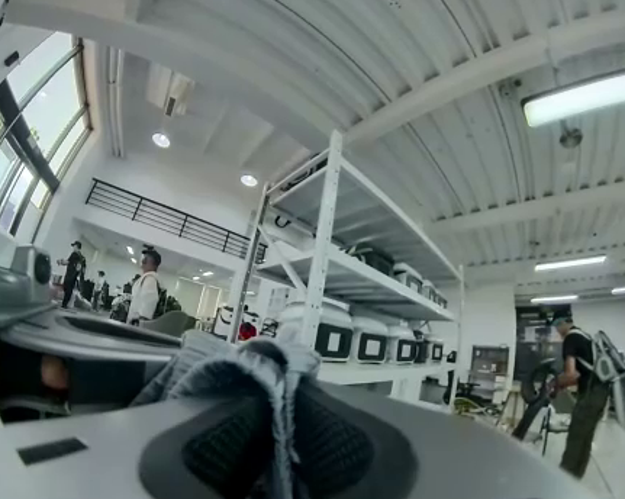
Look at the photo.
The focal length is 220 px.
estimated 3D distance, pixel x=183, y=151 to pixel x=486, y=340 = 9.29m
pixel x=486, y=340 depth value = 4.16m
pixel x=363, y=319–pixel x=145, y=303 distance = 1.71m
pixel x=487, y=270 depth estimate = 3.94m
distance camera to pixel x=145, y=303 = 1.48m
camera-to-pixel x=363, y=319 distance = 1.12m
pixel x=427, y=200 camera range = 2.69m
